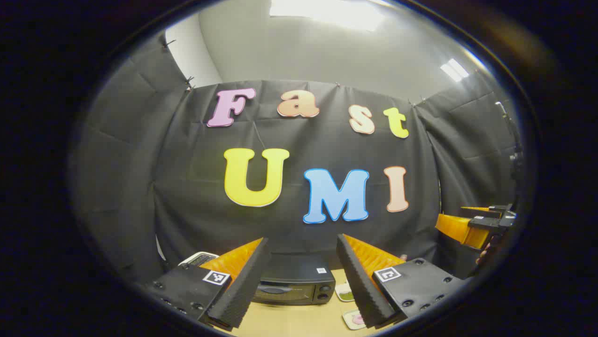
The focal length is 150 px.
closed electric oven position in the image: column 294, row 282
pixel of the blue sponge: can't see any blue sponge
